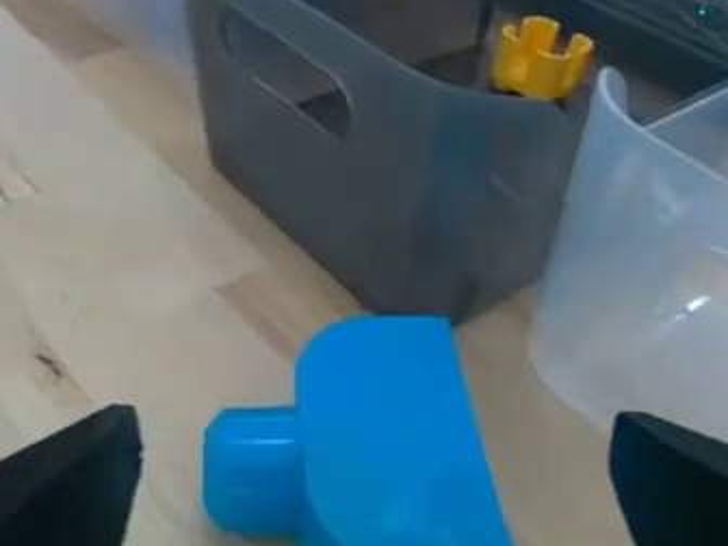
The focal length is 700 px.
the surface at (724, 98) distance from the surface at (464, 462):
5.9 inches
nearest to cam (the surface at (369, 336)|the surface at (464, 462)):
the surface at (464, 462)
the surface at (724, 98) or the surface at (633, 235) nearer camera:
the surface at (633, 235)
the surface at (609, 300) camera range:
6.7 inches
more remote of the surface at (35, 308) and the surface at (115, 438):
the surface at (35, 308)
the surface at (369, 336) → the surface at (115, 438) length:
3.1 inches
